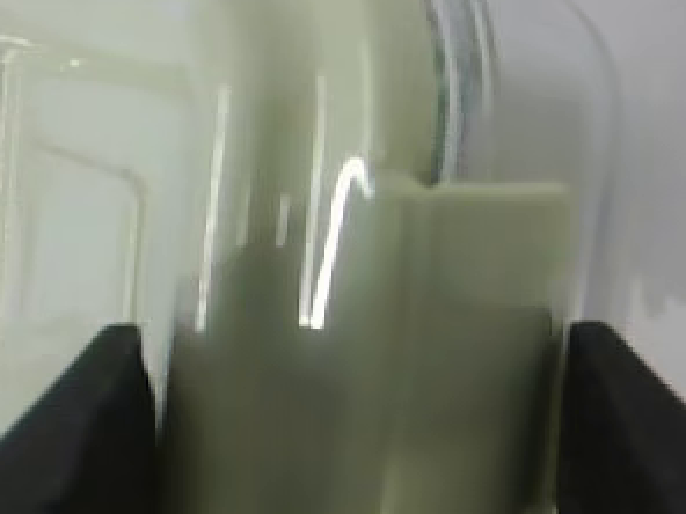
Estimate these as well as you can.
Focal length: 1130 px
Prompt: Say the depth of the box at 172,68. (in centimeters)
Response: 10.6 cm

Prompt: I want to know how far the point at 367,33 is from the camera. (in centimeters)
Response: 9.3 cm

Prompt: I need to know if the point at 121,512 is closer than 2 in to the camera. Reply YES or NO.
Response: NO

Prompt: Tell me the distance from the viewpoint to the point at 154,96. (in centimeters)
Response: 11.1 cm

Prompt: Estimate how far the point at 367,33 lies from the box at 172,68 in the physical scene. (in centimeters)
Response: 2.3 cm

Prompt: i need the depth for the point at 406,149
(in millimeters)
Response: 93 mm

